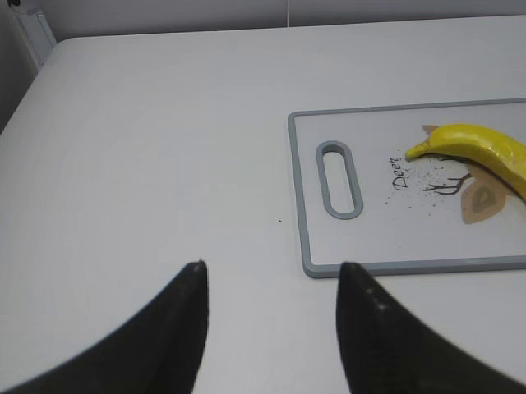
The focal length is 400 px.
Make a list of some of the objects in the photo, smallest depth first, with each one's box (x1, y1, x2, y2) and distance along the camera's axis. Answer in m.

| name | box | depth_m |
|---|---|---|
| white cutting board | [289, 100, 526, 277] | 0.400 |
| yellow banana | [406, 123, 526, 200] | 0.411 |

